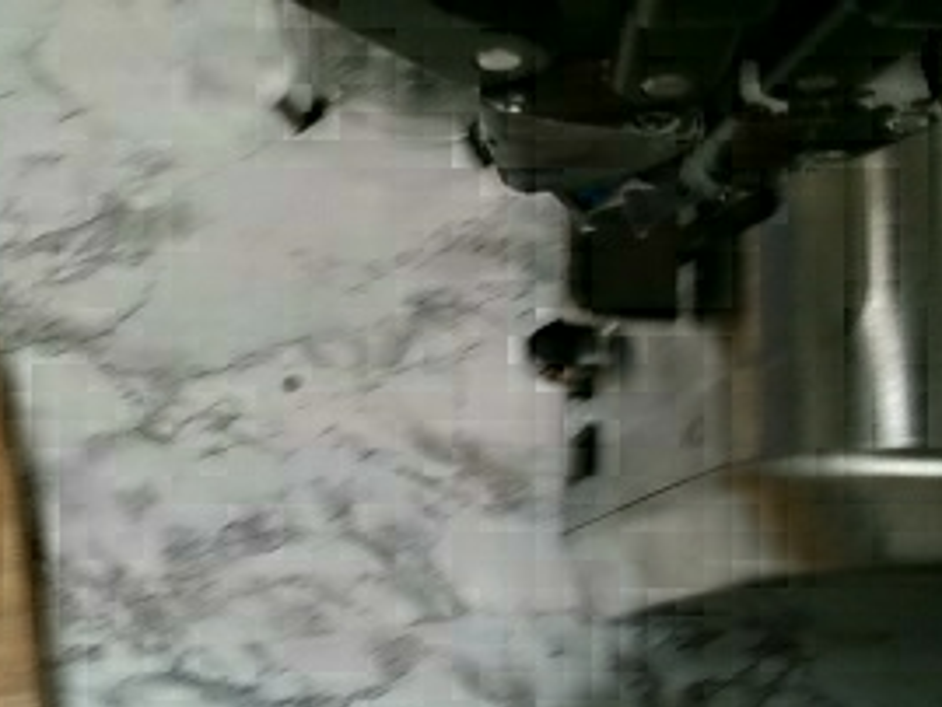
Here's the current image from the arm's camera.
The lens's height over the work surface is 0.369 m.
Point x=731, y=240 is 0.161 m above the work surface.
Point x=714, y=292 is 0.153 m above the work surface.
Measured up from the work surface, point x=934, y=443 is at 0.183 m.
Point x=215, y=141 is 0.000 m above the work surface.
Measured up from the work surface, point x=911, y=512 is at 0.177 m.
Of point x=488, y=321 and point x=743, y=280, point x=488, y=321 is lower.
